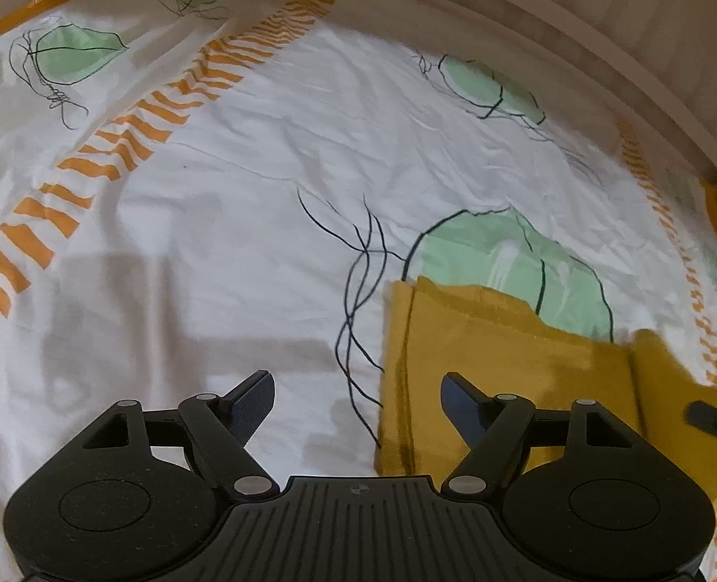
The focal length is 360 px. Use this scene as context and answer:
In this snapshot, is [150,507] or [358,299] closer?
[150,507]

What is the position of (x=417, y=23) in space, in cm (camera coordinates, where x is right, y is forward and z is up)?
(12.6, 61.5, 57.3)

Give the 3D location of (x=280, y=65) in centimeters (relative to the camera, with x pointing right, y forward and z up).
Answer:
(-10.2, 39.8, 29.4)

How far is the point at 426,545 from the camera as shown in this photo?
0.149ft

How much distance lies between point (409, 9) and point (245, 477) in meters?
0.874

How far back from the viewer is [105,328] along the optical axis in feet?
0.583

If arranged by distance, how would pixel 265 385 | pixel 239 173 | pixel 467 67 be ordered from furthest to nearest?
pixel 467 67
pixel 239 173
pixel 265 385

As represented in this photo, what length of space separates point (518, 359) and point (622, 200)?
1.444ft

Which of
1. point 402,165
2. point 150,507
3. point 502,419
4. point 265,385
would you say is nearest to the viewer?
point 150,507

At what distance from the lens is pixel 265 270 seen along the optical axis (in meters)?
0.236

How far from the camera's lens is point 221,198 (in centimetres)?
25.8

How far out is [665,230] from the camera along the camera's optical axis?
467mm

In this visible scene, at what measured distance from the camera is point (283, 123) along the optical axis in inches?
12.97

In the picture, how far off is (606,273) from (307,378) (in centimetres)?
34.1

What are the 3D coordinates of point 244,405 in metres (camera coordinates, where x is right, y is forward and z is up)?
(-0.036, 0.107, -0.036)

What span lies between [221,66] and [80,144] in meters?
0.205

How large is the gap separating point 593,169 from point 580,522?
2.067ft

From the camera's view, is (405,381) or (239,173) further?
(239,173)

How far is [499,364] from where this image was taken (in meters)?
0.242

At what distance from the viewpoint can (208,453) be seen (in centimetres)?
6.8

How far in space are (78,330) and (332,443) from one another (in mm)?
166

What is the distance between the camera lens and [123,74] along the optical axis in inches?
12.21

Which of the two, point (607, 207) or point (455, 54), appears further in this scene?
point (455, 54)
